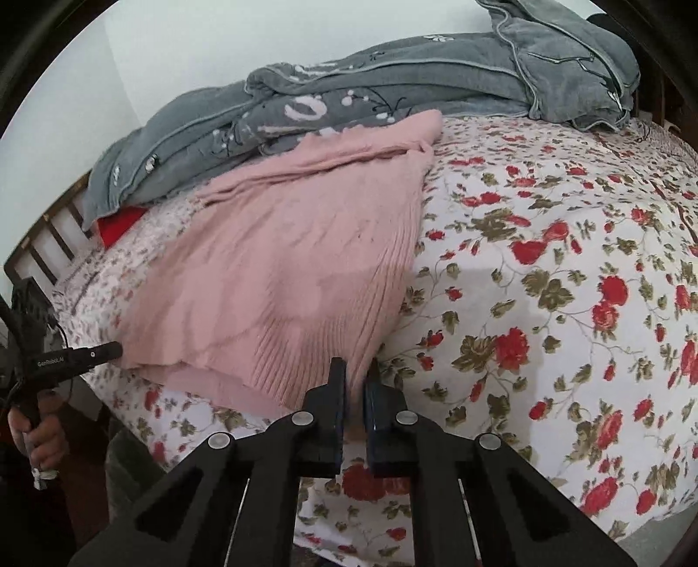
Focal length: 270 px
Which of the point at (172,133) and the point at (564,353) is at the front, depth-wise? The point at (564,353)
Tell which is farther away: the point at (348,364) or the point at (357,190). The point at (357,190)
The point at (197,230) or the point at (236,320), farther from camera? The point at (197,230)
